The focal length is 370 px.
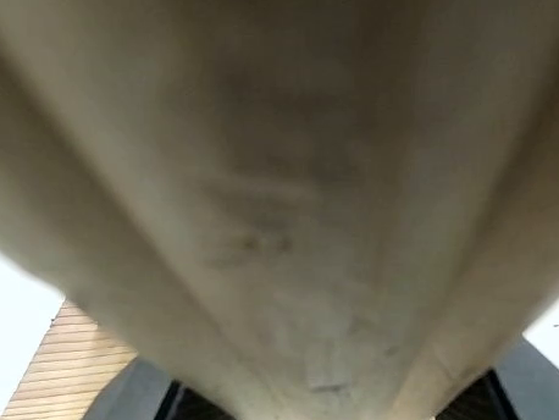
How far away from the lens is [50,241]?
0.047 meters

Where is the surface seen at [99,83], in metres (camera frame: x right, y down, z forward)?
(-0.018, -0.012, 0.041)

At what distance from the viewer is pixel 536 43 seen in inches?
1.38

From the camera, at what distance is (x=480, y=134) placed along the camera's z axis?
0.036 meters

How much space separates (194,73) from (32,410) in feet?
0.782

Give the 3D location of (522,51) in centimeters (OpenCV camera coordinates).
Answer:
(2.3, -1.5, 3.5)

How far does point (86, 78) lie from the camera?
0.137 ft

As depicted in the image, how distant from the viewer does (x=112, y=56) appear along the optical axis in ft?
0.135

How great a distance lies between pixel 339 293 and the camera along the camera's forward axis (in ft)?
0.157

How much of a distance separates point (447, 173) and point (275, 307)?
0.091ft

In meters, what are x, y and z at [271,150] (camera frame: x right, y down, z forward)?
(-0.001, -0.006, 0.039)

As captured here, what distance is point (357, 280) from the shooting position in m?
0.046

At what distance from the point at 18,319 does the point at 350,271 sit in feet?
1.033

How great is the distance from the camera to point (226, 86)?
1.52 inches

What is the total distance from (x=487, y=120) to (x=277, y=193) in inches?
0.88

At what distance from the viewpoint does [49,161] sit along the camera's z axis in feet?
0.142

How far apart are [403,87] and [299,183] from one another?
0.014m
